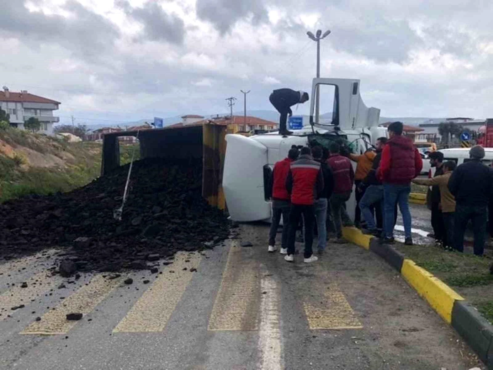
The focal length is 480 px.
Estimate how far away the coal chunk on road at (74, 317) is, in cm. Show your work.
Edge pixels: (65, 316), (82, 316)
True size ≈ 18.0 cm
Size in pixels = 82 − 65 = 17 px
Depth = focal length × true size ÷ size in pixels = 480 × 18.0 ÷ 17 = 508.2 cm
